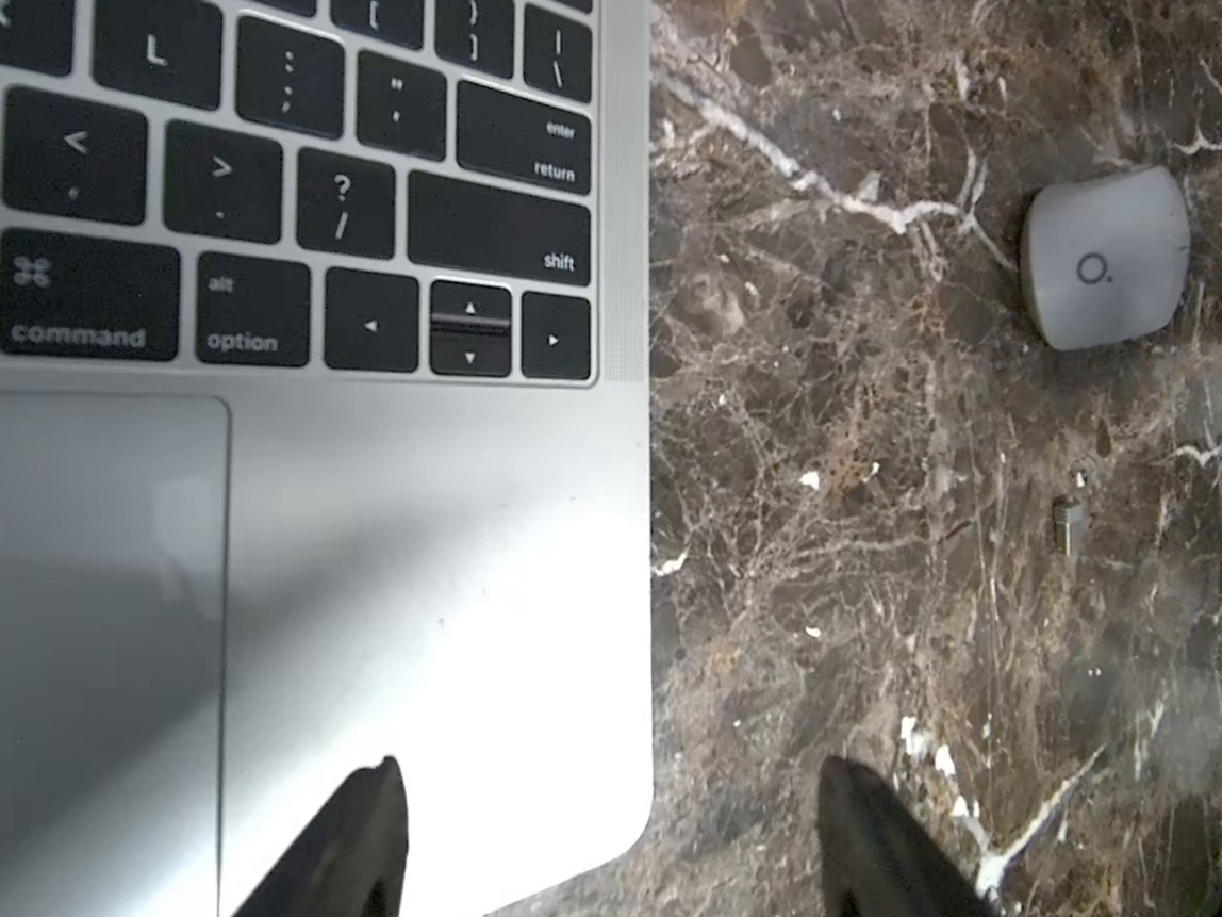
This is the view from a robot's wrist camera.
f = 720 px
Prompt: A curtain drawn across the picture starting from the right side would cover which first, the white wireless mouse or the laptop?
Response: The white wireless mouse

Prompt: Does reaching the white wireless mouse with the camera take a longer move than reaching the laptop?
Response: Yes

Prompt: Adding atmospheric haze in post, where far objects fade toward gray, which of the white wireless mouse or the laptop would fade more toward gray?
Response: The white wireless mouse

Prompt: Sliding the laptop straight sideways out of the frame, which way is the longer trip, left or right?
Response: Right

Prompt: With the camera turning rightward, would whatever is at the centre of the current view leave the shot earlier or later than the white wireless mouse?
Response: Earlier

